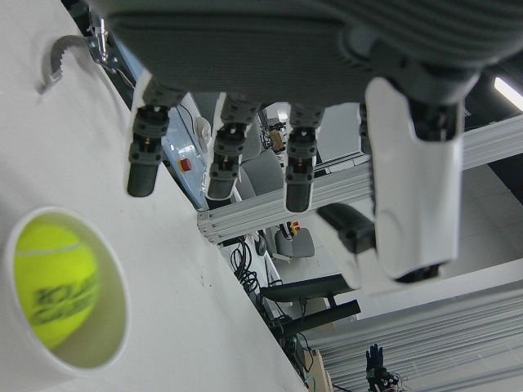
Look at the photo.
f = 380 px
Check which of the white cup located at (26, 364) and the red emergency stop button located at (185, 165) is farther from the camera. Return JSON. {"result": "red emergency stop button"}
